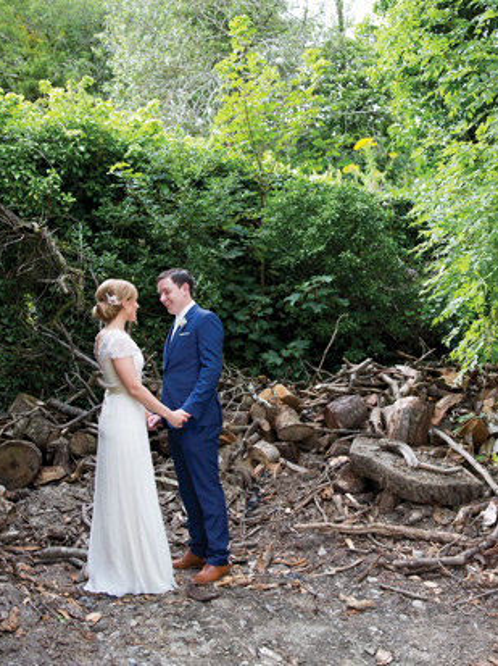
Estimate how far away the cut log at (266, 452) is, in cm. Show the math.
Edge pixels: (249, 448), (280, 460)
Real size ~ 30.7 cm
Size in pixels = sqrt((280 - 249)**2 + (460 - 448)**2) = 33 px
Focal length ~ 670 px
Depth = focal length * real size / size in pixels = 670 * 30.7 / 33 = 623.3 cm
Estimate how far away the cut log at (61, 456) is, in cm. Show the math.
Edge pixels: (61, 436), (68, 472)
Real size ~ 32.4 cm
Size in pixels = sqrt((68 - 61)**2 + (472 - 436)**2) = 37 px
Depth = focal length * real size / size in pixels = 670 * 32.4 / 37 = 586.7 cm
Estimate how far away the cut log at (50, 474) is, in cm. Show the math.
Edge pixels: (34, 482), (68, 473)
Real size ~ 30.0 cm
Size in pixels = sqrt((68 - 34)**2 + (482 - 473)**2) = 35 px
Depth = focal length * real size / size in pixels = 670 * 30.0 / 35 = 574.3 cm
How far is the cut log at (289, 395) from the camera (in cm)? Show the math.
Edge pixels: (272, 388), (302, 403)
Real size ~ 32.4 cm
Size in pixels = sqrt((302 - 272)**2 + (403 - 388)**2) = 34 px
Depth = focal length * real size / size in pixels = 670 * 32.4 / 34 = 638.5 cm
